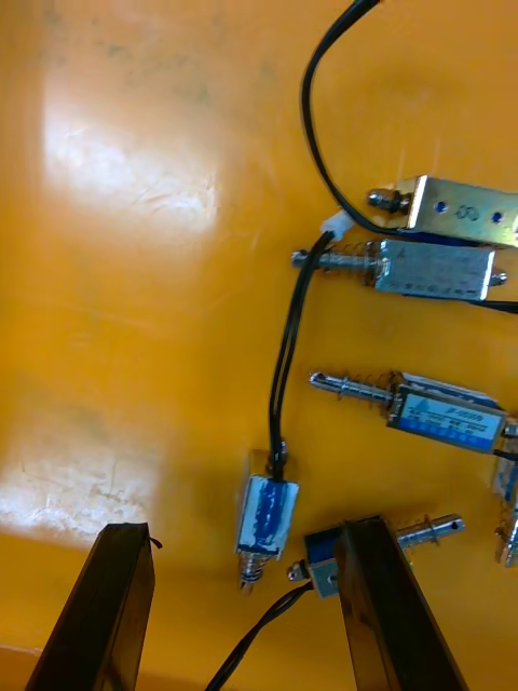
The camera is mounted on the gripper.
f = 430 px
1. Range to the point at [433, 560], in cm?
14.7 centimetres
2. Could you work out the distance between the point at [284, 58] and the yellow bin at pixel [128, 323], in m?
0.084 metres
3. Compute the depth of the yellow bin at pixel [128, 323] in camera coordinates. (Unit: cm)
12.6 centimetres
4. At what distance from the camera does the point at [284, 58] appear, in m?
0.110 metres
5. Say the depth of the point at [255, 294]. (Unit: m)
0.124 metres
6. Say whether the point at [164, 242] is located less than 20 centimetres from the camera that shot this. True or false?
True
